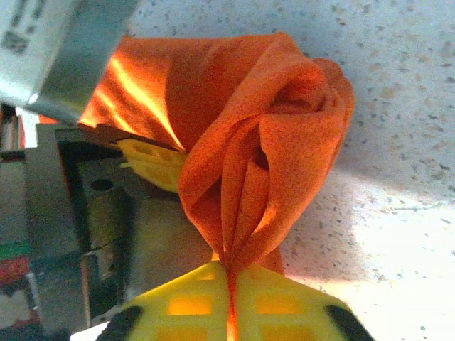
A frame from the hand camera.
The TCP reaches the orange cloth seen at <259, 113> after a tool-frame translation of 0.008 metres to the right, 0.052 metres up and 0.012 metres forward.
